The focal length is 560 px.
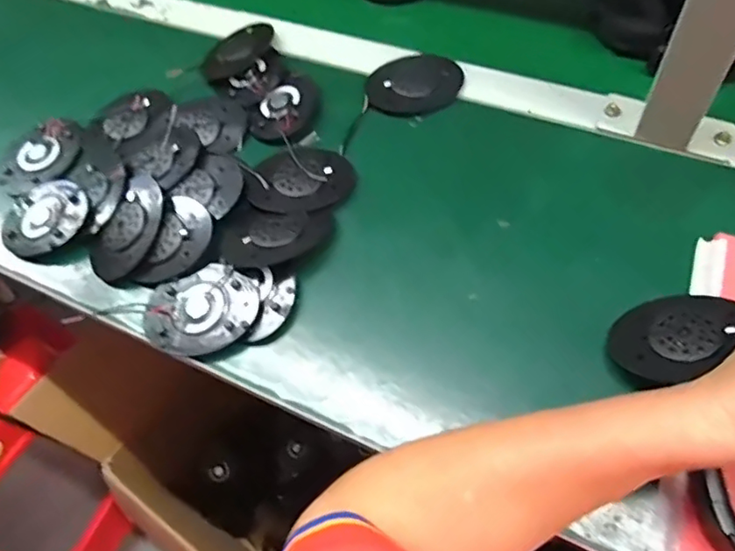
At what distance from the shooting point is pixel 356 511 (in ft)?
0.962

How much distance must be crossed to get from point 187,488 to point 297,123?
0.763 meters

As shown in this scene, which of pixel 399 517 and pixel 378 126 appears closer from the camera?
pixel 399 517

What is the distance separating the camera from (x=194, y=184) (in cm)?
45.7

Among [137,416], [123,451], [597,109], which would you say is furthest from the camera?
[137,416]

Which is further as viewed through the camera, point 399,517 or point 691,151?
point 691,151

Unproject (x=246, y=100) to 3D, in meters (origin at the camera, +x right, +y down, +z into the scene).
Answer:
(-0.109, -0.160, 0.509)

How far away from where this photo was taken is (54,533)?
3.948ft

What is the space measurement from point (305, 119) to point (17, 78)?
391 millimetres

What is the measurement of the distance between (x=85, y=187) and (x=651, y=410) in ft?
1.467

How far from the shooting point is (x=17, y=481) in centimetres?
115.0

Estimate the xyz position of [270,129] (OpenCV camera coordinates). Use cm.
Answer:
(-8.4, -12.8, 48.7)

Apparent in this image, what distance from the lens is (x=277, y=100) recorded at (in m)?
0.503

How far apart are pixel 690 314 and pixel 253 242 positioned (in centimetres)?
30.1

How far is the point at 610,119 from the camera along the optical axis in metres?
0.456

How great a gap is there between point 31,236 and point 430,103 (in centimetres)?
34.9

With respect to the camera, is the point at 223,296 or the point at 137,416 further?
the point at 137,416

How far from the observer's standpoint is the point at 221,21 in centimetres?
57.5

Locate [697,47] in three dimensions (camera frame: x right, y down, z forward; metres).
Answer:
(0.316, -0.219, 0.522)

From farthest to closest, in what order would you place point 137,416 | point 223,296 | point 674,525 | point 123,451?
point 137,416, point 123,451, point 223,296, point 674,525

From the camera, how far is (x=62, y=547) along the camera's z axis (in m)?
1.212

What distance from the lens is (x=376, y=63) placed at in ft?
1.723

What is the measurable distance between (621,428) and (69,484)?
1.247 m
